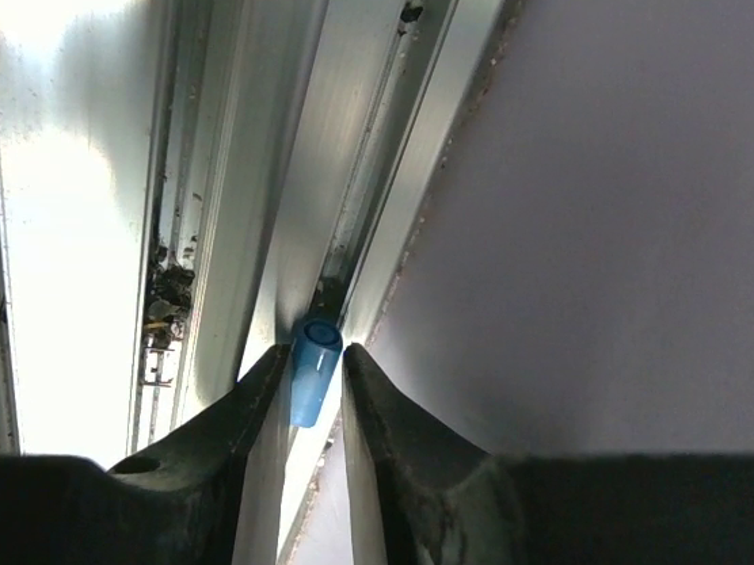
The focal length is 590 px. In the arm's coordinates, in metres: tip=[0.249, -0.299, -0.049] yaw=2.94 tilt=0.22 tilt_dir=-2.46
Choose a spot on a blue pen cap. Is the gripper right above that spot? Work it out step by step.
Blue pen cap: at (320, 339)
Going straight down, the gripper lands at: (312, 350)
Error right in the picture ≈ 0.002 m
Error up in the picture ≈ 0.005 m
Picture right, in the arm's axes = (cos(yaw), sin(yaw)) = (cos(2.94), sin(2.94)) = (-0.980, 0.200)
Picture up, in the arm's axes = (-sin(yaw), cos(yaw)) = (-0.200, -0.980)
Move = error right * picture right + error up * picture up = 0.002 * (-0.980, 0.200) + 0.005 * (-0.200, -0.980) = (-0.003, -0.004) m
Goal = tip + move = (0.249, -0.299) + (-0.003, -0.004) = (0.246, -0.303) m
Distance to move = sqrt((-0.003)^2 + (-0.004)^2) = 0.005 m
Lined up (within 0.02 m)? 0.005 < 0.02, so yes
